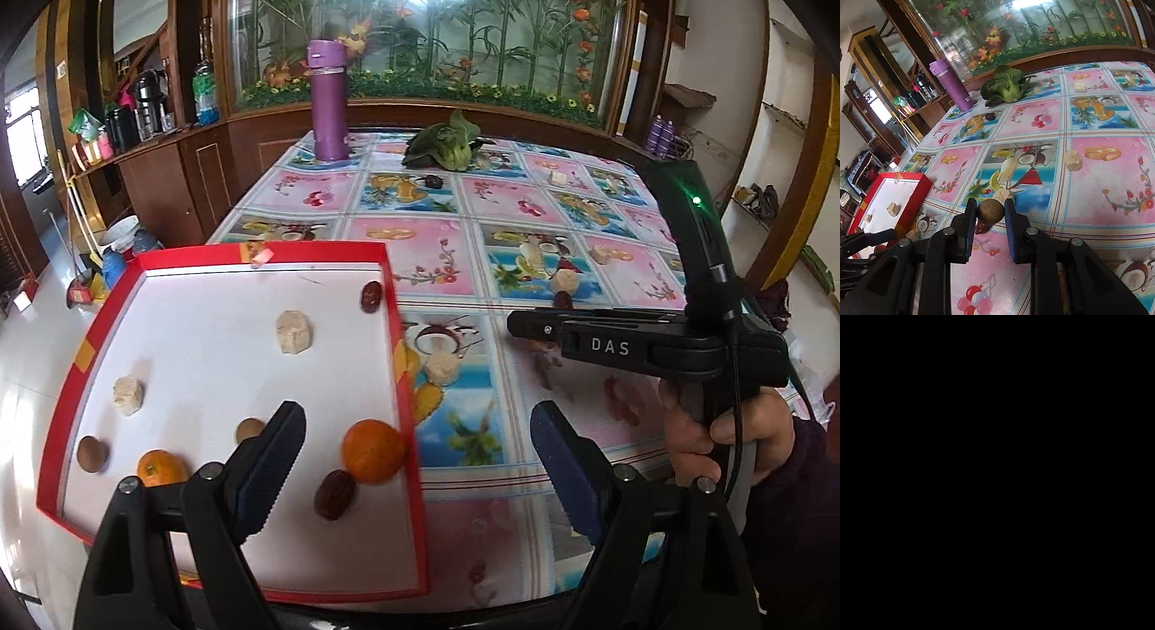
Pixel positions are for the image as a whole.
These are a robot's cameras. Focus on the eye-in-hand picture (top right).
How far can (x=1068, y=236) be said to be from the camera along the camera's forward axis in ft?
0.385

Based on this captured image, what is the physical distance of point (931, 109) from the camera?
1.488 m

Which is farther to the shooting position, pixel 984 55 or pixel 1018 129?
pixel 984 55

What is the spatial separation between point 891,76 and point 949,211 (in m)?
2.335

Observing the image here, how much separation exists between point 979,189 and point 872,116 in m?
3.898

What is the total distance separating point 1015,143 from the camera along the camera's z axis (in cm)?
25.4

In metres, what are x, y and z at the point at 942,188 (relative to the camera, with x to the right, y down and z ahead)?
(-0.100, 0.055, 0.255)

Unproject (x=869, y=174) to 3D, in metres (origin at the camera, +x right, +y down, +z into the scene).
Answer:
(-3.322, 0.395, 2.826)

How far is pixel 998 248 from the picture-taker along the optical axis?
138mm

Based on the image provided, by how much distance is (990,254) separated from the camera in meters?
0.136

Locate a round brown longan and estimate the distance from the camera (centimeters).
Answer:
(990,210), 11.0 centimeters

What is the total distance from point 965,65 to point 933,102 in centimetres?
51.6

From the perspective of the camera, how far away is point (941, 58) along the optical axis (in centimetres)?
116.5

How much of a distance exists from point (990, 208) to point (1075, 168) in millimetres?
115

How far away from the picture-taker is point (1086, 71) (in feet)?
1.099

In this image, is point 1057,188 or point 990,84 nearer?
point 1057,188

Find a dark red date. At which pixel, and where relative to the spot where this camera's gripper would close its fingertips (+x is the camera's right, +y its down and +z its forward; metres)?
(982,227), offset (-0.013, 0.043, 0.037)

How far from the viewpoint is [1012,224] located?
0.085 meters

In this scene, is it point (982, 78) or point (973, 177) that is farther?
point (982, 78)
